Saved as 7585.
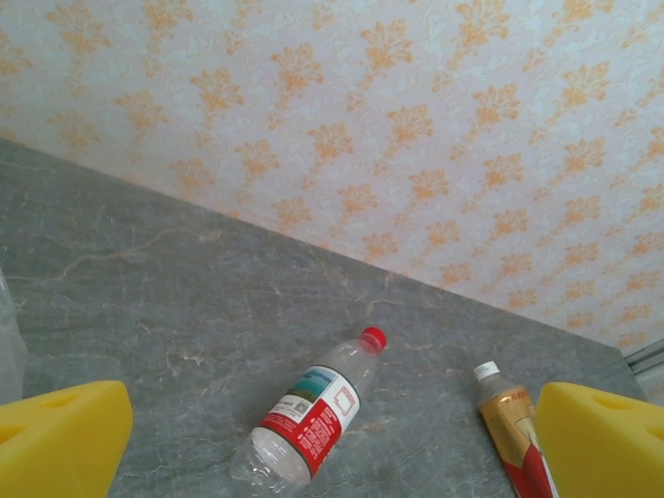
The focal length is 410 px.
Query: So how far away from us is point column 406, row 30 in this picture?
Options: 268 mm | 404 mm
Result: 404 mm
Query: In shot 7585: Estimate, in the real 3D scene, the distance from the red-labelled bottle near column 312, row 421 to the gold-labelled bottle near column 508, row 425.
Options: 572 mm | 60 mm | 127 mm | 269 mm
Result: 269 mm
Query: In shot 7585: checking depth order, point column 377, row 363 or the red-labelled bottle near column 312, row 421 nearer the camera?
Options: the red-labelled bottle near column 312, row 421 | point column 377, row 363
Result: the red-labelled bottle near column 312, row 421
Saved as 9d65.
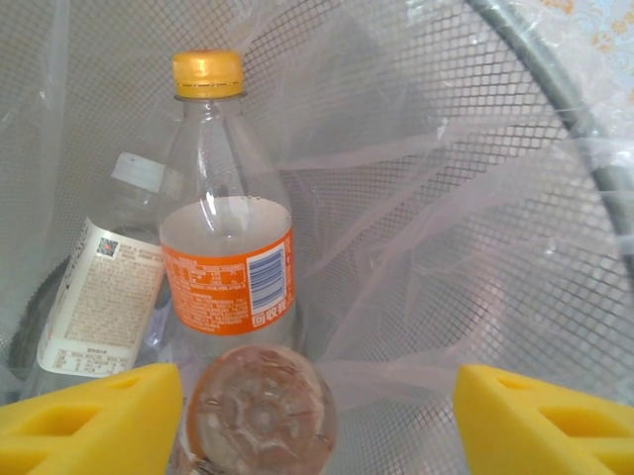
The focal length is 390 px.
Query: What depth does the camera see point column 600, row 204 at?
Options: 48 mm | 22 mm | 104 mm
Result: 104 mm
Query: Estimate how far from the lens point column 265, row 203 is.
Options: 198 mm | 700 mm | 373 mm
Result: 198 mm
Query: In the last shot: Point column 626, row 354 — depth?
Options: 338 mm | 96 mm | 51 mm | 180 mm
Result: 96 mm
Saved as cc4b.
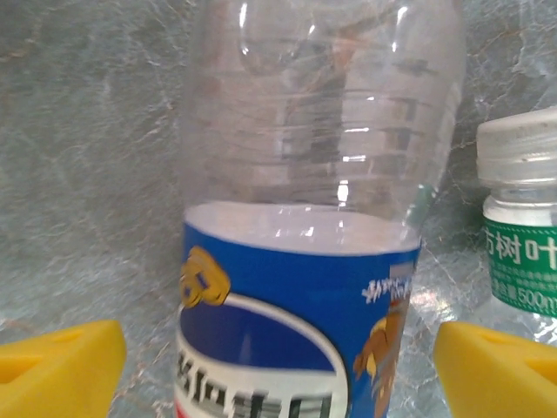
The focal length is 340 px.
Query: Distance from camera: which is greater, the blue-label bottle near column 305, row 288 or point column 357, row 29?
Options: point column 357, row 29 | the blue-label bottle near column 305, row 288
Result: point column 357, row 29
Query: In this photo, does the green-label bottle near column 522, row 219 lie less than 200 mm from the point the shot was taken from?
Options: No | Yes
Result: Yes
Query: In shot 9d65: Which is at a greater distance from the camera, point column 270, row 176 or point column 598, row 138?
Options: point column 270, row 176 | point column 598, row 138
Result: point column 270, row 176
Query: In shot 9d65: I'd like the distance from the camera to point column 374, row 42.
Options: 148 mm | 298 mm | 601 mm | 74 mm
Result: 148 mm
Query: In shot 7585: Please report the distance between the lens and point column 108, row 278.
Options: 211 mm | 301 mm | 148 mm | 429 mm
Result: 429 mm
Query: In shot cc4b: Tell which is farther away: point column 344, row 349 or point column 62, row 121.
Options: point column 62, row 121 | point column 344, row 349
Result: point column 62, row 121
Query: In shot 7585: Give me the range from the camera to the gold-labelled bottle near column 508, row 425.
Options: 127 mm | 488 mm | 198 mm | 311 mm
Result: 488 mm
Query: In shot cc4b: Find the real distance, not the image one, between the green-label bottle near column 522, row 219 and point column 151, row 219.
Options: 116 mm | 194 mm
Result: 116 mm
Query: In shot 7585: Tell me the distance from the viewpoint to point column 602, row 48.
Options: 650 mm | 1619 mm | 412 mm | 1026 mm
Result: 412 mm
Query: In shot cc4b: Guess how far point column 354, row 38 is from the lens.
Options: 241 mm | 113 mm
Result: 113 mm
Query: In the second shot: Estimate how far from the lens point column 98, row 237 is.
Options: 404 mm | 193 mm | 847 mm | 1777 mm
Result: 193 mm
